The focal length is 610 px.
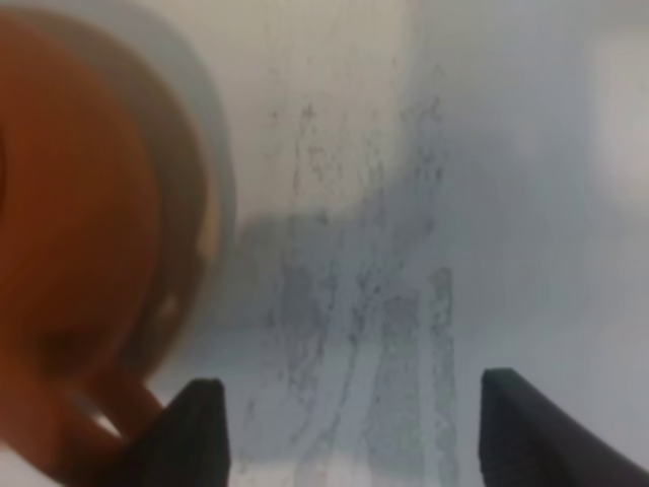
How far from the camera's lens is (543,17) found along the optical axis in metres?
0.171

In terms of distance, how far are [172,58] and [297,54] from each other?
3.3cm

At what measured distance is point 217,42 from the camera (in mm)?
166

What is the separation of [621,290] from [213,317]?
0.108 metres

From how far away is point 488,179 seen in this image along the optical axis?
165 mm

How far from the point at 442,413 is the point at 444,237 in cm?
4.6

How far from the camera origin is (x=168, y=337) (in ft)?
0.519

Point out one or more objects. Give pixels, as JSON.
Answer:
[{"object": "blurred teapot", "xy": [71, 254]}]

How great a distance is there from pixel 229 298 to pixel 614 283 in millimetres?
102

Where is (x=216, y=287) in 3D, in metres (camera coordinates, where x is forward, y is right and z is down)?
(0.159, -0.028, 0.010)

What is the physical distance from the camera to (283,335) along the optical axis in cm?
15.9

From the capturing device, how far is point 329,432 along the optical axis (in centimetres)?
15.7

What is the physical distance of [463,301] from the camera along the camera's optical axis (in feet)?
0.532

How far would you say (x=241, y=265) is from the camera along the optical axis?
160 mm

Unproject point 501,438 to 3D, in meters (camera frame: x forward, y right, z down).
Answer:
(0.113, 0.033, 0.035)
